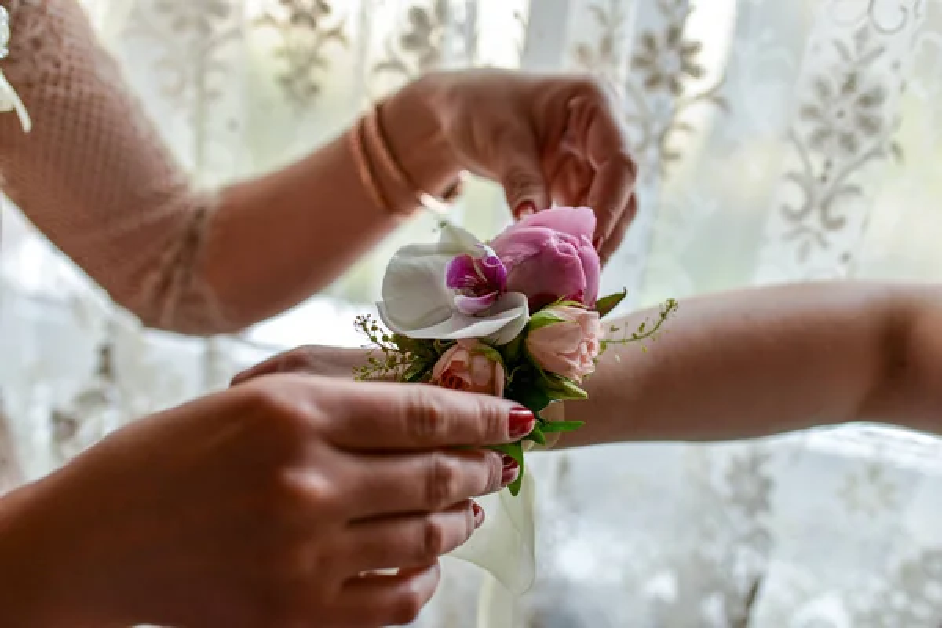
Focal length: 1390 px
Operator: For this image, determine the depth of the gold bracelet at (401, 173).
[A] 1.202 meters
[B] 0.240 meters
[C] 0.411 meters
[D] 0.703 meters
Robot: D
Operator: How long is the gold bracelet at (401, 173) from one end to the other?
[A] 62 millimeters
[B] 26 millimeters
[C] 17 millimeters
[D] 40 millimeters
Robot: A
